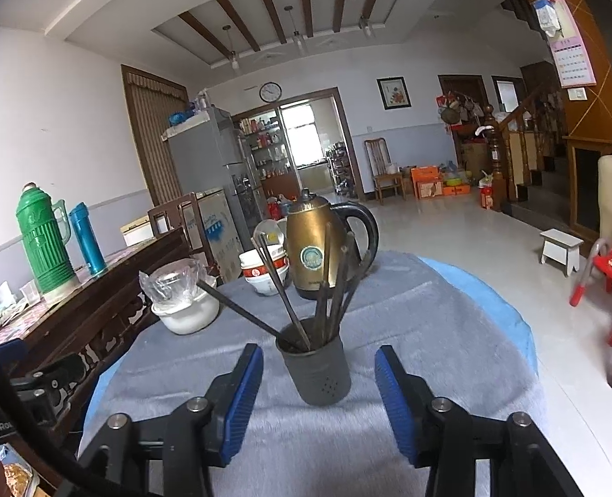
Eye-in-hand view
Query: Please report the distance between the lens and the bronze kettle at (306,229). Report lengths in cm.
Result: 60 centimeters or so.
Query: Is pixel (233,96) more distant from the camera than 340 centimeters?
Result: yes
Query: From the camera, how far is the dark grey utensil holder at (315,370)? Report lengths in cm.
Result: I'd estimate 31 centimeters.
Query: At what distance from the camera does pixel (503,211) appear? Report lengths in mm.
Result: The camera is 2607 millimeters from pixel (503,211).
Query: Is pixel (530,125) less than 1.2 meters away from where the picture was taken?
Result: no
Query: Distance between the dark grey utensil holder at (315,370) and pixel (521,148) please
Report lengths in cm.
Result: That's roughly 336 centimeters.
